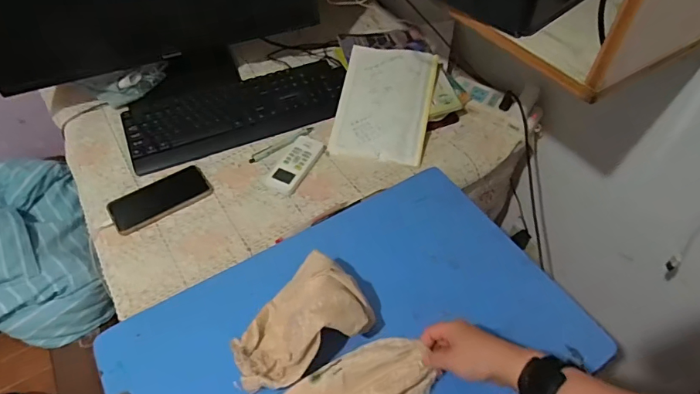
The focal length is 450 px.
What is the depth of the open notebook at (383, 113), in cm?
89.6
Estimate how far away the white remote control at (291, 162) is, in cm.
83.8
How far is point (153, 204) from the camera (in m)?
0.782
